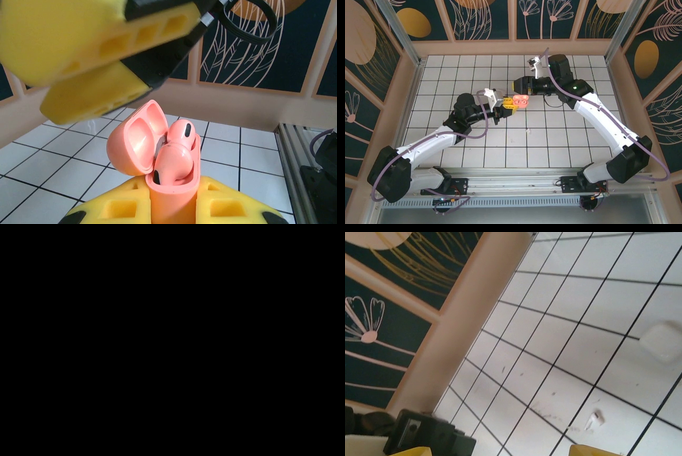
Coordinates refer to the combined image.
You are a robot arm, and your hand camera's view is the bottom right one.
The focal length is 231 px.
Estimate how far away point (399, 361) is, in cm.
68.6
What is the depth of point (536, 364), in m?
0.51
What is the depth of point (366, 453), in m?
0.15
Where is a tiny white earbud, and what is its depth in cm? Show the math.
Pixel: (593, 418)
Endpoints: (585, 430), (602, 413)
Size in the image = √((602 - 585)² + (430 - 413)²) = 24 px
Real size ≈ 3.8 cm
Distance from the camera = focal length · real size / size in the image = 231 · 3.8 / 24 = 36.6 cm
